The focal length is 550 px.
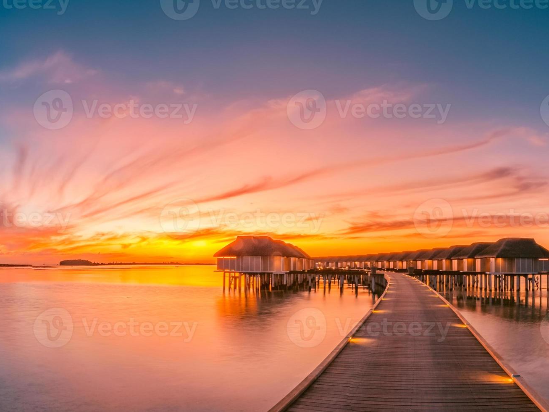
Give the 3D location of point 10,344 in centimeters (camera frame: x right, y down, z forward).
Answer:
(-1113, 584, 2256)

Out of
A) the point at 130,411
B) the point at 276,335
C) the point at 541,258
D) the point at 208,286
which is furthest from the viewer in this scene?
the point at 208,286

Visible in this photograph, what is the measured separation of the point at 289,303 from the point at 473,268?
2735cm

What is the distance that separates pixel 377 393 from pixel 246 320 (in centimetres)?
2152

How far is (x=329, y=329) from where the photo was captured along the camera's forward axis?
26.7m

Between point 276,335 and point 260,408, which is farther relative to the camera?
point 276,335

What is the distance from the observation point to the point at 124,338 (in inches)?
963

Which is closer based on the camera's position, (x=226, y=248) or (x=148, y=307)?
(x=148, y=307)

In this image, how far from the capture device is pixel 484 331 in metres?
27.4

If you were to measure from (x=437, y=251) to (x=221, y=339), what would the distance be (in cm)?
5153

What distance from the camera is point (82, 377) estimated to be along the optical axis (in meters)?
16.7

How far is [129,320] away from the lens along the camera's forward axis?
31.8m

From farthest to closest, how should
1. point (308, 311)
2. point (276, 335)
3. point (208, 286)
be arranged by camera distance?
point (208, 286), point (308, 311), point (276, 335)

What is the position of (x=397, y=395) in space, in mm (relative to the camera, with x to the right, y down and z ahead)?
(2180, 3400, 9968)

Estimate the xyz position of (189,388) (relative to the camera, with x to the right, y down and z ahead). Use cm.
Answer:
(-242, 517, 1541)

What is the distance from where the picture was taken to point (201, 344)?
2296 cm

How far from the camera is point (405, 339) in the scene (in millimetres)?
15403

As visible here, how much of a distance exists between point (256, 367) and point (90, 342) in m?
8.79

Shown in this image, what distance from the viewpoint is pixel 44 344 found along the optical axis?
22.7 m

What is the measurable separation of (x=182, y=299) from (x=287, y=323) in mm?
21716

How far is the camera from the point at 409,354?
13433mm

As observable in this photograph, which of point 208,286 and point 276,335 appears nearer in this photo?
point 276,335

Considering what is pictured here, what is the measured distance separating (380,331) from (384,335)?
0.62m
